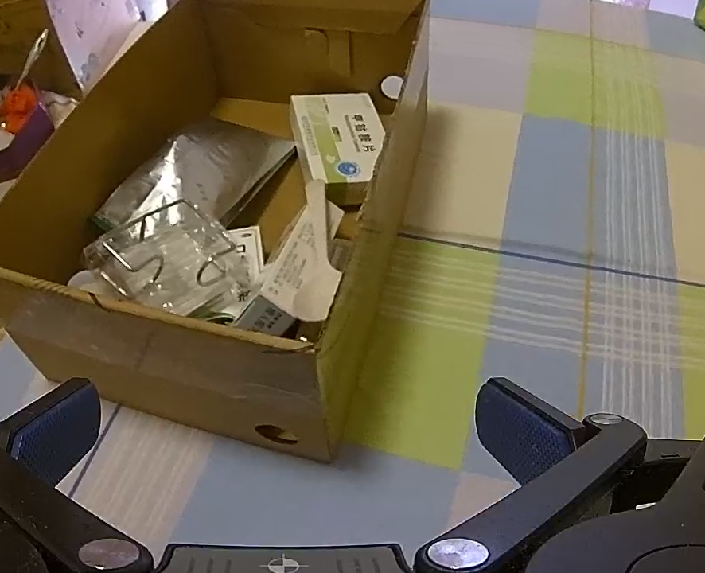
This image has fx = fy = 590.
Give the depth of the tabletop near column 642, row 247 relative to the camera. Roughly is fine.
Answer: approx. 43 cm
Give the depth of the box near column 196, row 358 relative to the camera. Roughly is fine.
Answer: approx. 27 cm
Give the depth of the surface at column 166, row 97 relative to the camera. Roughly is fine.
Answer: approx. 47 cm
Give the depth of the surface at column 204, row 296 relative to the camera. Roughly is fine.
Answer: approx. 36 cm
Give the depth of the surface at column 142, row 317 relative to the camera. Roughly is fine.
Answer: approx. 25 cm
